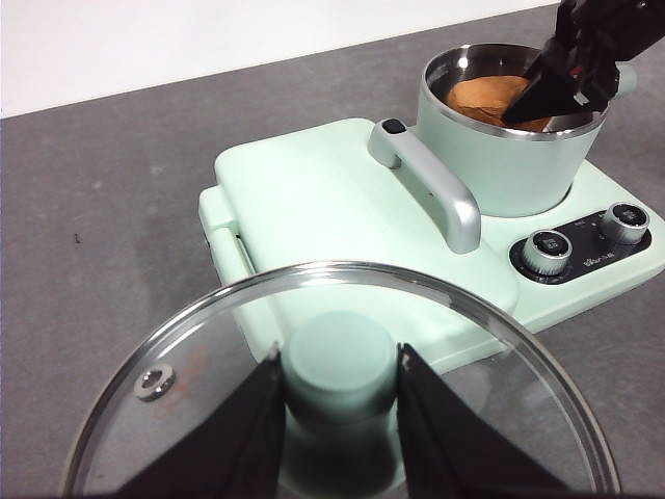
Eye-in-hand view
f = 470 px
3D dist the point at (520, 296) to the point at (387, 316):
8 inches
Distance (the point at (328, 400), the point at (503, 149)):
12 inches
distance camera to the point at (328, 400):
4 inches
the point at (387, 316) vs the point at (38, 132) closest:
the point at (387, 316)
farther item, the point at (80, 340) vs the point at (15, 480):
the point at (80, 340)
